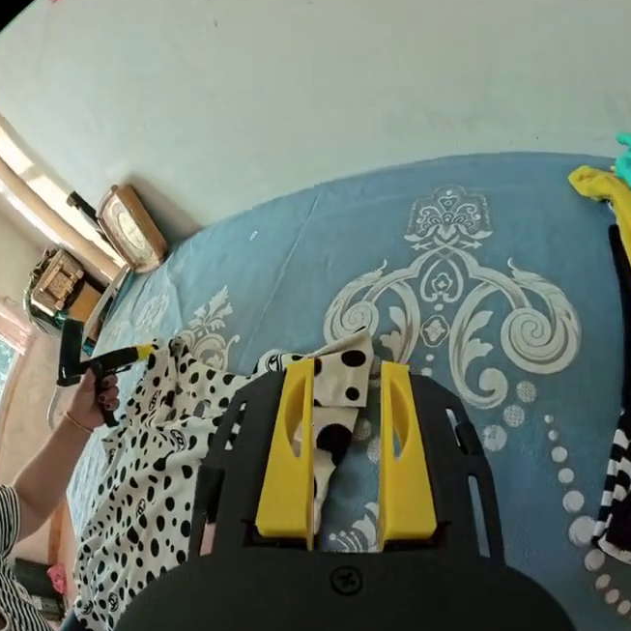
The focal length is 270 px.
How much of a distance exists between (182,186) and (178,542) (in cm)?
119.2

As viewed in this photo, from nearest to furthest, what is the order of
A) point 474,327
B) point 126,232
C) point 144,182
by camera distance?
point 474,327 → point 144,182 → point 126,232

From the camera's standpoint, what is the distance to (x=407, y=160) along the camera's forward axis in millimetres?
608

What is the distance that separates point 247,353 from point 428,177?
0.514 m

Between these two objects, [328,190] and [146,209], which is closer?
[328,190]

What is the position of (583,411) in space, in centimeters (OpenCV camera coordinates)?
(25.4, 7.7, 16.5)

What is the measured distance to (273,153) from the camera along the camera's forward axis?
2.451 ft

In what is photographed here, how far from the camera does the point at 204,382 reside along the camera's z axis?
1.585 feet

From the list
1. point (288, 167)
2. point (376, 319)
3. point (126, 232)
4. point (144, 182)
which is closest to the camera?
point (376, 319)

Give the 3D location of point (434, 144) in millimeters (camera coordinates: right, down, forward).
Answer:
(260, -415, 545)

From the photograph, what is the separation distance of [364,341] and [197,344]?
440 mm

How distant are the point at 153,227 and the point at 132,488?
120.3 centimetres

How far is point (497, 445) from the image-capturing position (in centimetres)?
19.5

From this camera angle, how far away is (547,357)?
216 mm

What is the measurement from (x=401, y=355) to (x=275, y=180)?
2.457 feet

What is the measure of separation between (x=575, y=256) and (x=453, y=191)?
0.854 feet

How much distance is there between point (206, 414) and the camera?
0.426 metres

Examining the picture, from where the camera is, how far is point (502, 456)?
0.186m

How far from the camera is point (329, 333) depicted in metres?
0.395

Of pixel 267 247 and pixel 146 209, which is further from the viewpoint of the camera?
pixel 146 209

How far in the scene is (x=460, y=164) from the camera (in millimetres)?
506

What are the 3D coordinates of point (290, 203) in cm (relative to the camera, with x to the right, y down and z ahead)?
(-7.7, -33.0, 77.7)

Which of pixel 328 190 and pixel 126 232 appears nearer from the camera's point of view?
pixel 328 190
